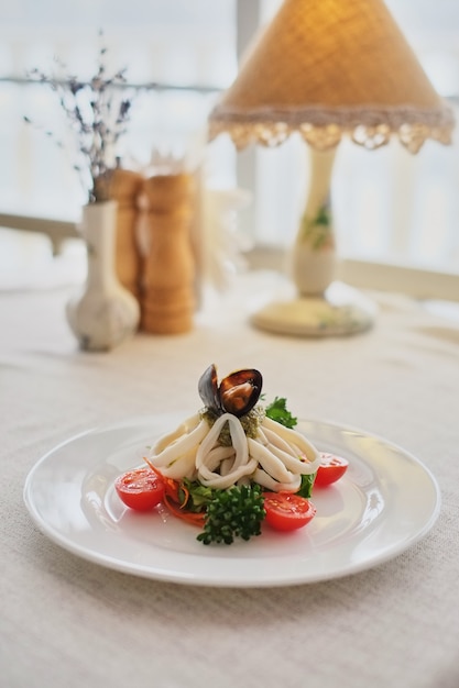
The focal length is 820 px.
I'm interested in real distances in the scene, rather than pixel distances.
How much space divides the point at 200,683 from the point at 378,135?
0.84m

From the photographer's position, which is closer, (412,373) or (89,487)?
(89,487)

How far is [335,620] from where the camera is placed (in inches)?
22.4

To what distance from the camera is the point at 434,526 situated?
2.30ft

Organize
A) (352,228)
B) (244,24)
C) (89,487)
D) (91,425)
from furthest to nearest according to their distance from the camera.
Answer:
(352,228) → (244,24) → (91,425) → (89,487)

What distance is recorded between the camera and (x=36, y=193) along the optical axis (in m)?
2.80

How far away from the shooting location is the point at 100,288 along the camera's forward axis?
1.19 meters

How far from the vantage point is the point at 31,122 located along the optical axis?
1.08 metres

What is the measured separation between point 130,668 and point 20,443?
40cm

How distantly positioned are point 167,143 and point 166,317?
0.28 metres

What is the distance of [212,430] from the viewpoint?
0.66 m

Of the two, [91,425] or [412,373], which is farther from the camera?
[412,373]

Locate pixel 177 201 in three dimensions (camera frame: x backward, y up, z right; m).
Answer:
(-1.26, 0.22, -0.08)

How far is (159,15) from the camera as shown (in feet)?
9.39

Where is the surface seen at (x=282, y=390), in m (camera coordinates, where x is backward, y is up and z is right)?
(-1.06, -0.06, 0.07)

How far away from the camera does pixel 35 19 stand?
9.86ft

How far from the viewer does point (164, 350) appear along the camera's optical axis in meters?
1.21

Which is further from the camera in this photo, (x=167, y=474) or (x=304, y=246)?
(x=304, y=246)

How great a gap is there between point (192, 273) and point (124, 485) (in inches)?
26.4

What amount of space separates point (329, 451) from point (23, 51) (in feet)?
8.27

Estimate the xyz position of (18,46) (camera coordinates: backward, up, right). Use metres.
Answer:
(-2.87, 1.04, -0.74)

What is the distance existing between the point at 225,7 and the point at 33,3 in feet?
2.30

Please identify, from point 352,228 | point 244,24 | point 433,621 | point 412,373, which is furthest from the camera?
point 352,228
